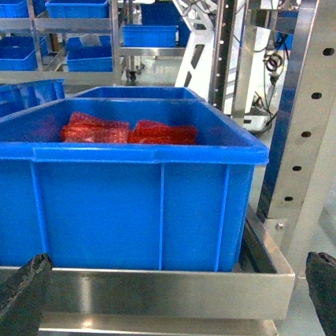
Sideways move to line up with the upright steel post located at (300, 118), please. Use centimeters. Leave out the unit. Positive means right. 18
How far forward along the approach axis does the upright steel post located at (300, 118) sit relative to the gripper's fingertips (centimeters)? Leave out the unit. 33
